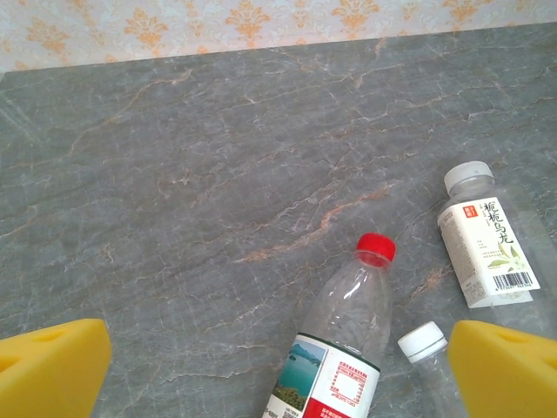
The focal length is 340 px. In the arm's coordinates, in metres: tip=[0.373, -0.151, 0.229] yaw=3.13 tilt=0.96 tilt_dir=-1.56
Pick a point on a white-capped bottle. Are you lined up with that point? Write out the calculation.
White-capped bottle: pixel (424, 344)
Spot straight below the gripper: (290, 374)
Error right in the picture ≈ 0.097 m
Error up in the picture ≈ 0.019 m
Picture right, in the arm's axes = (cos(yaw), sin(yaw)) = (cos(3.13), sin(3.13)) = (-1.000, 0.012)
Picture up, in the arm's axes = (-sin(yaw), cos(yaw)) = (-0.012, -1.000)
Move = error right × picture right + error up × picture up = 0.097 × (-1.000, 0.012) + 0.019 × (-0.012, -1.000) = (-0.097, -0.018) m
Goal = tip + move = (0.373, -0.151) + (-0.097, -0.018) = (0.276, -0.169) m
Length of the move = √((-0.097)² + (-0.018)²) = 0.099 m
Lined up (within 0.02 m)? 0.099 ≥ 0.02, so no
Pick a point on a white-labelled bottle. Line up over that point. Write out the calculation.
White-labelled bottle: pixel (485, 241)
Spot straight below the gripper: (290, 374)
Error right in the picture ≈ 0.159 m
Error up in the picture ≈ 0.096 m
Picture right, in the arm's axes = (cos(yaw), sin(yaw)) = (cos(3.13), sin(3.13)) = (-1.000, 0.012)
Picture up, in the arm's axes = (-sin(yaw), cos(yaw)) = (-0.012, -1.000)
Move = error right × picture right + error up × picture up = 0.159 × (-1.000, 0.012) + 0.096 × (-0.012, -1.000) = (-0.160, -0.094) m
Goal = tip + move = (0.373, -0.151) + (-0.160, -0.094) = (0.213, -0.245) m
Length of the move = √((-0.160)² + (-0.094)²) = 0.186 m
Lined up before the move (within 0.02 m)? 0.186 ≥ 0.02, so no
